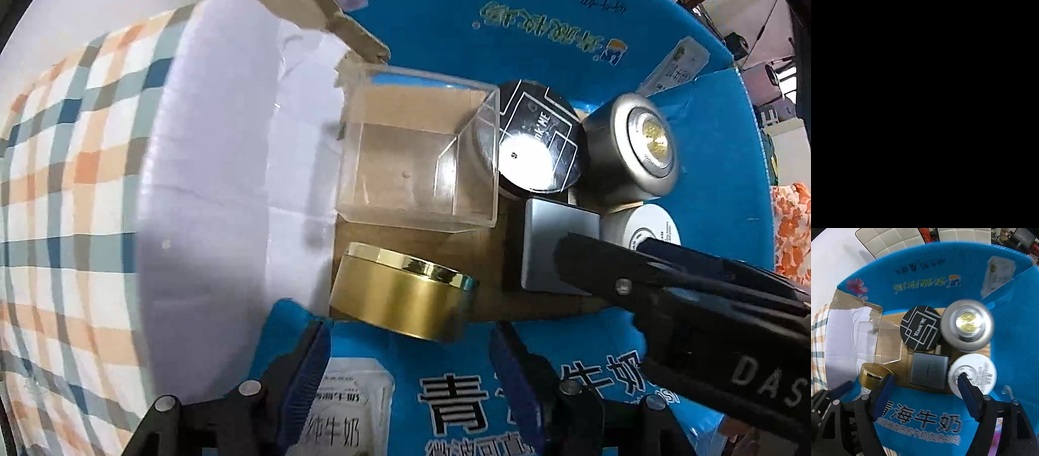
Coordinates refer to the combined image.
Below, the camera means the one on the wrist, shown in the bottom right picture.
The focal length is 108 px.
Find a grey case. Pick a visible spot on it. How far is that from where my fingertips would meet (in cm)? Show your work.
Where the fingertips would meet: at (925, 377), depth ≈ 12.9 cm
Grey case: at (928, 371), depth ≈ 14.8 cm
Forward = object depth − fingertip depth = 14.8 − 12.9 = 1.9 cm
Right of the fingertips ≈ 0.3 cm
Down from the fingertips ≈ -0.3 cm
Distance = √(forward² + right² + down²) = √(1.9² + 0.3² + (-0.3)²) = 1.9 cm
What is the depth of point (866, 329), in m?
0.19
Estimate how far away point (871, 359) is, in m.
0.20
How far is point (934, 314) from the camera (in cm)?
14.7
